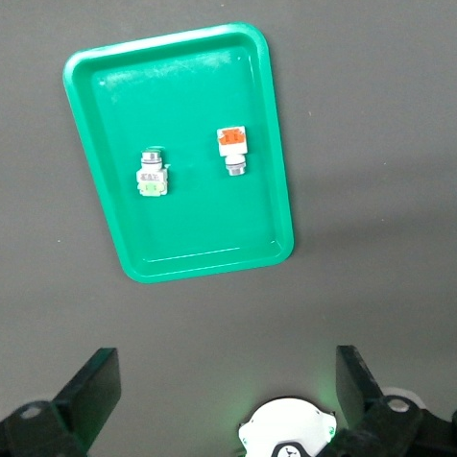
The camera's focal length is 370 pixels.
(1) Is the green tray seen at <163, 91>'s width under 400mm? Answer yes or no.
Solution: yes
